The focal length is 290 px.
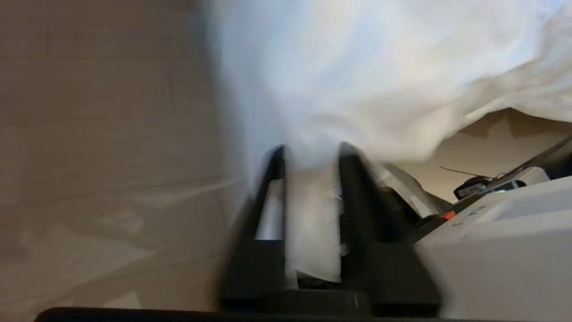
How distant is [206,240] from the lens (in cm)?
71.7

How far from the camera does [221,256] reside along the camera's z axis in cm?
71.4

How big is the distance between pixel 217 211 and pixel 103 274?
281 millimetres

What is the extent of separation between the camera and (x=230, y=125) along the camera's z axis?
2.764 ft

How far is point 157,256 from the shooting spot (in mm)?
674

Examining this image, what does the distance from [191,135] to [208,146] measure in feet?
0.190

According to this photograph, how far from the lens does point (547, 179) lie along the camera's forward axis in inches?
16.33

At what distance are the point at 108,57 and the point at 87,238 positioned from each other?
0.504 m

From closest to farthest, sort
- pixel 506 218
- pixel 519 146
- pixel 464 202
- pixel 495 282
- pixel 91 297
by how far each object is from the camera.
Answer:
pixel 495 282, pixel 506 218, pixel 464 202, pixel 91 297, pixel 519 146

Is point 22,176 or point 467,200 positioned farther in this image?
point 22,176

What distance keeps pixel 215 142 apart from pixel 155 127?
164mm

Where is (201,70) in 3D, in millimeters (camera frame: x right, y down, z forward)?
(-269, -287, 889)

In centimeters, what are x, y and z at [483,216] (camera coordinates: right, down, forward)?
(21.2, 5.8, 31.3)

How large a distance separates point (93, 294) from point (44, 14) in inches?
30.44

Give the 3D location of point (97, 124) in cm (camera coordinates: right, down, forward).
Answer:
(-49.2, -9.9, 73.6)

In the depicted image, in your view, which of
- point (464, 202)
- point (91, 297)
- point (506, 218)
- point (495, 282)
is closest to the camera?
point (495, 282)

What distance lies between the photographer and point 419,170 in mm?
1030

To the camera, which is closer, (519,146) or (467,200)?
(467,200)

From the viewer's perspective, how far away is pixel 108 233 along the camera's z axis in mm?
661

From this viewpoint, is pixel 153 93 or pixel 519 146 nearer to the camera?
pixel 153 93

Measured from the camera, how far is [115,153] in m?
0.726

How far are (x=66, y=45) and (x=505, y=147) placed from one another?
1.611m

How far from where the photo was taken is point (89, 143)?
714 mm
